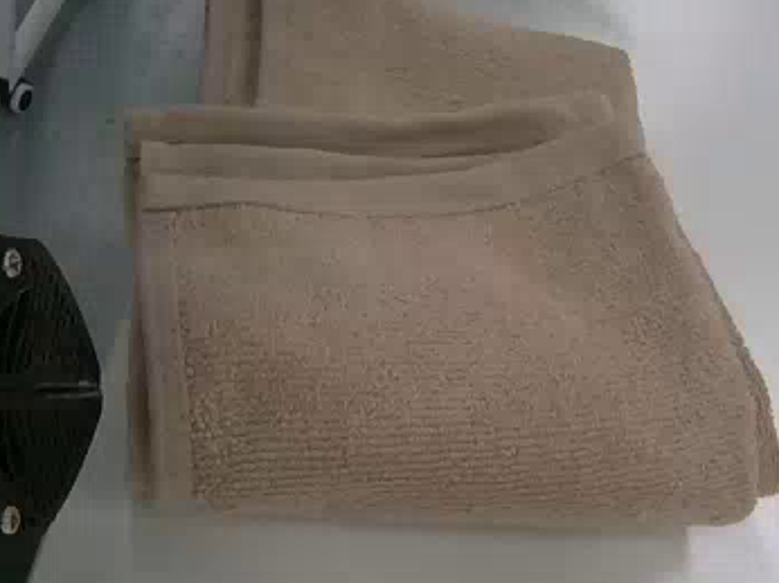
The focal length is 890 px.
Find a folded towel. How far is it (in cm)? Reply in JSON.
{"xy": [431, 350], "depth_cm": 24.0}
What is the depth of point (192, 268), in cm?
24.1
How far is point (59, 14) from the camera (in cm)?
163.3
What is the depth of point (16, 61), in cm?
141.0
